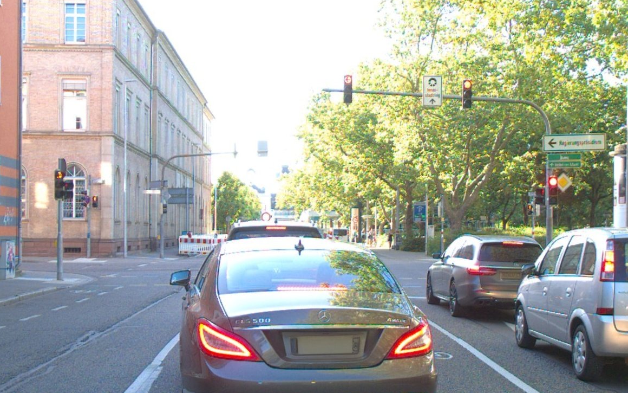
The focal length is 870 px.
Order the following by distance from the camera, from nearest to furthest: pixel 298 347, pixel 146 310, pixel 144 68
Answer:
pixel 298 347 < pixel 146 310 < pixel 144 68

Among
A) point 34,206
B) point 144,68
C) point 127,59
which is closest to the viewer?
point 34,206

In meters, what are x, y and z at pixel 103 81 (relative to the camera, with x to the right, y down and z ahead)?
(-10.61, -5.54, 44.22)

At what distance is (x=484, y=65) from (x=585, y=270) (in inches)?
1471

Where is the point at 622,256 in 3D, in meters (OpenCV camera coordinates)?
(3.24, 0.60, 9.20)

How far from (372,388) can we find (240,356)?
0.87 metres

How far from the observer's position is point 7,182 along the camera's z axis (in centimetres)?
2595

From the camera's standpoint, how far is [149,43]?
5581 centimetres

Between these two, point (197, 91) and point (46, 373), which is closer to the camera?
point (46, 373)

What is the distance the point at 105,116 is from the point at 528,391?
126 ft

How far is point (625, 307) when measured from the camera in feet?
29.4

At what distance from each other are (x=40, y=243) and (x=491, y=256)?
32972mm

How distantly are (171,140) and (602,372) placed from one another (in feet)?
186

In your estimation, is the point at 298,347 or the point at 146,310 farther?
the point at 146,310

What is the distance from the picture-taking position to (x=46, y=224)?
4394 centimetres

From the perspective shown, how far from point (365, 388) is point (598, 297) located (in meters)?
4.51

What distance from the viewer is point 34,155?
4407cm

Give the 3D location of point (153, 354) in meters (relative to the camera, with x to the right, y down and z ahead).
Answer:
(-1.97, 1.86, 10.68)

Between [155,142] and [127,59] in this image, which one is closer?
[127,59]

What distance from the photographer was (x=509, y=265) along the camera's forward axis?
1534 centimetres

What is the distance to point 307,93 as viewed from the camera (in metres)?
72.2

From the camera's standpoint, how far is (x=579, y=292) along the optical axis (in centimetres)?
979

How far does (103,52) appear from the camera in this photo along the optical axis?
44.3 metres
